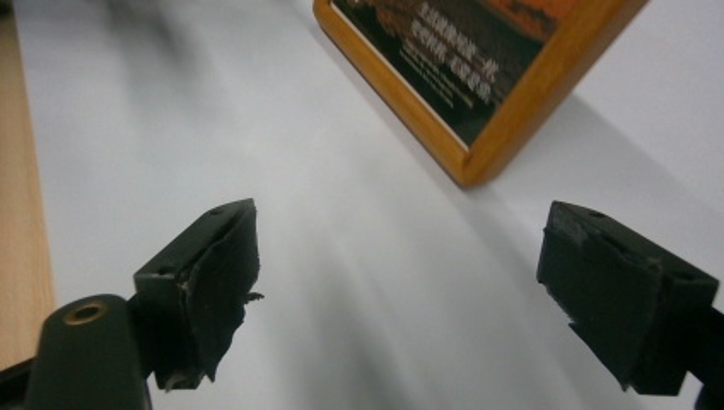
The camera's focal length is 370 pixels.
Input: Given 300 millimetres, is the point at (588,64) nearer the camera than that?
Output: Yes.
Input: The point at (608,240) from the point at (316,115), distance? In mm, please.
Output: Somewhere around 171 millimetres.
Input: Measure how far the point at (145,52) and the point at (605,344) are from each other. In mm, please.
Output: They're about 285 millimetres apart.
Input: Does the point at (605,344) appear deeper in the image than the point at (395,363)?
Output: No.
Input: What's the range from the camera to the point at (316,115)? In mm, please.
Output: 215 millimetres.
